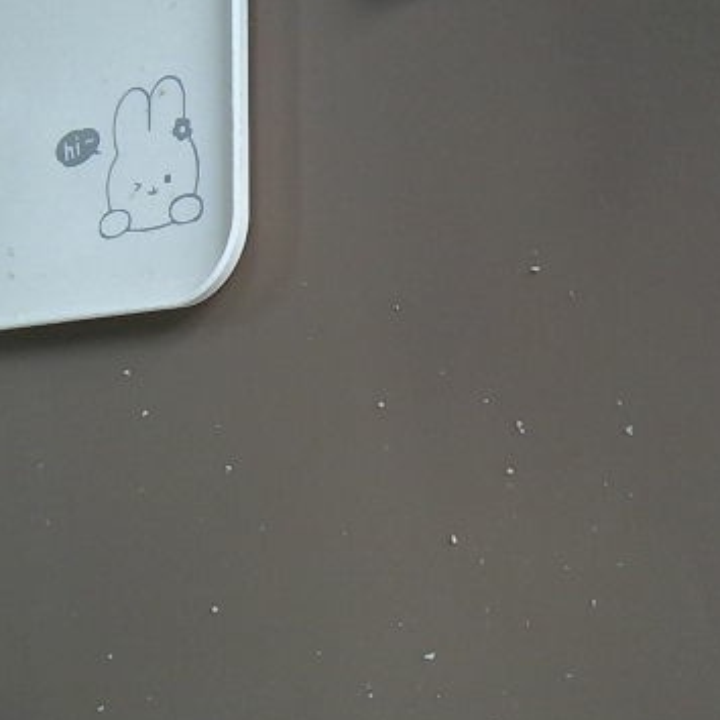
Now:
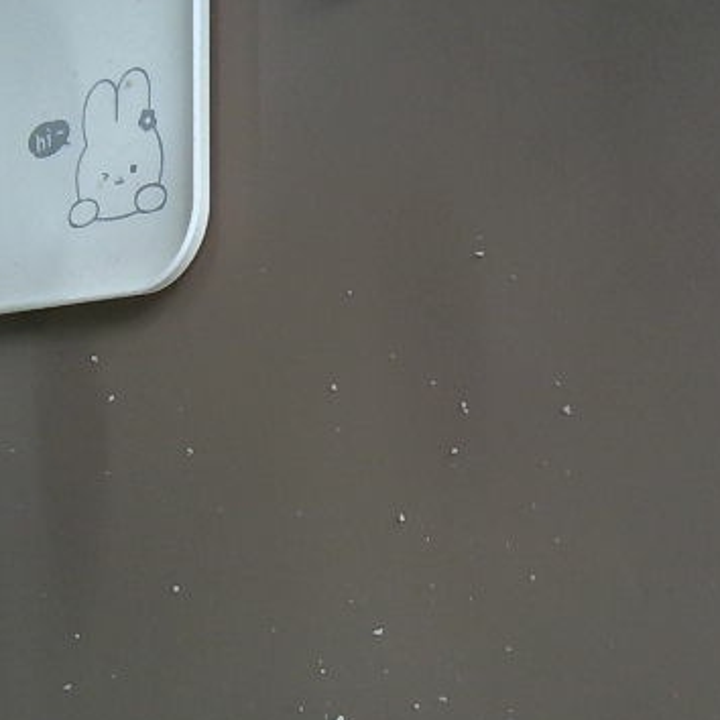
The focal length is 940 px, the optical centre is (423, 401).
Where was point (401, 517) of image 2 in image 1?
[453, 539]
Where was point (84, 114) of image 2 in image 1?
[115, 123]
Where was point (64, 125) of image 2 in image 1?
[93, 133]
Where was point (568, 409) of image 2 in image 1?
[630, 429]
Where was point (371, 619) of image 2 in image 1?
[421, 642]
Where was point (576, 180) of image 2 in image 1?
[638, 194]
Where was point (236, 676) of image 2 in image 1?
[279, 699]
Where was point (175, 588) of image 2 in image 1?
[214, 608]
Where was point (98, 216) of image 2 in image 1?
[130, 227]
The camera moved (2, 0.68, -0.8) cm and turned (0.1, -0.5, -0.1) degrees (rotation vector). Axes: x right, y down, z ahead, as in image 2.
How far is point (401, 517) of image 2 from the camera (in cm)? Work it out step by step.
Match in image 1: (453, 539)
Lens distortion: small
Without the rotation = (453, 539) rotated by (-0.1, 0.5, 0.1) degrees = (461, 541)
Disparity in x = 461 - 401 = 60 px
Pixels from centre = 461 - 423 = 38 px
Depth = (focal length * move right - pixels from centre * move ahead) / disparity = (940 * 2 - 38 * (-0.8)) / 60 = (1880 - (-30.4)) / 60 = 1910.4 / 60 = 31.8 cm
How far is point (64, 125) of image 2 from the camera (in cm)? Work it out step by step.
Match in image 1: (93, 133)
Lens distortion: small
Without the rotation = (93, 133) rotated by (-0.1, 0.5, 0.1) degrees = (103, 135)
Disparity in x = 103 - 64 = 39 px
Pixels from centre = 103 - 423 = -320 px
Depth = (focal length * move right - pixels from centre * move ahead) / disparity = (940 * 2 - (-320) * (-0.8)) / 39 = (1880 - 256) / 39 = 1624 / 39 = 41.6 cm
